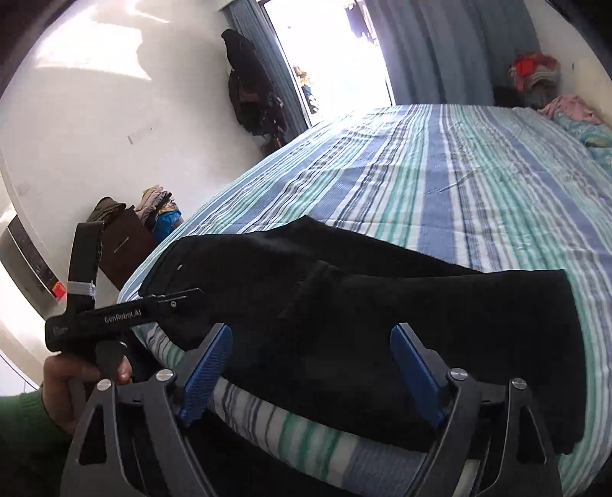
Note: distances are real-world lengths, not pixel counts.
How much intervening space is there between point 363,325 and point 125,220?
4.864 ft

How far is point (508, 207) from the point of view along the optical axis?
0.917 ft

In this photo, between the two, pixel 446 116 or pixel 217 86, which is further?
pixel 217 86

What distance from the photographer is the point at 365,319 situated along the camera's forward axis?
20.8 centimetres

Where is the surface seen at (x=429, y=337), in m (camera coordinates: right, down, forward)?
(0.100, 0.063, 0.172)

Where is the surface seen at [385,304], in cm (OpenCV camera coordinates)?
(6.9, 3.9, 20.8)

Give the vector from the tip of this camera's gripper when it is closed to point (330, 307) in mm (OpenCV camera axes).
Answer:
(18, 7, 99)

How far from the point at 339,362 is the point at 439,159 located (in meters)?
0.532

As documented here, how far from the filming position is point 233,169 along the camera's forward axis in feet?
7.526

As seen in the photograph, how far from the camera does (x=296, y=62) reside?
2.250m

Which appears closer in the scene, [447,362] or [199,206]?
[447,362]

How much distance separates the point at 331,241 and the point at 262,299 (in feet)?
0.354

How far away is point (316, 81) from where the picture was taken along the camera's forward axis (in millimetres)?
2557

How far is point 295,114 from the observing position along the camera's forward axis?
236.0 centimetres

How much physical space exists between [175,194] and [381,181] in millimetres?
1925

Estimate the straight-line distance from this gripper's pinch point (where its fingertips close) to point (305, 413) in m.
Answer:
0.087

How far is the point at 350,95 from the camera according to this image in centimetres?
247.9

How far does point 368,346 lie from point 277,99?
2.633m

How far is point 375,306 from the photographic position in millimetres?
211

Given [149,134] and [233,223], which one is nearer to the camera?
[233,223]

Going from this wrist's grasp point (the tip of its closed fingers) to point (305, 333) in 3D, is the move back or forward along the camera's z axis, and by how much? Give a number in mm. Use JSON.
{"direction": "forward", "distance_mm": 88}

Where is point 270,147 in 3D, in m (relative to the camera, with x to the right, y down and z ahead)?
(-0.469, -1.364, 2.523)

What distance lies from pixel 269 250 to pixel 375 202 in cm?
20.4

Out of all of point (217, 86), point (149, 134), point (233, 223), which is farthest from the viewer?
point (217, 86)

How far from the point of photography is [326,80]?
248.9 centimetres

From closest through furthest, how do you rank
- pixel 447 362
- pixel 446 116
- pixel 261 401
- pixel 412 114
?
pixel 447 362 → pixel 261 401 → pixel 446 116 → pixel 412 114

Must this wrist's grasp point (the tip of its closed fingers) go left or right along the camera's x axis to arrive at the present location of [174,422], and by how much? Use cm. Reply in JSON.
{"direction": "left", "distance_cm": 3.8}
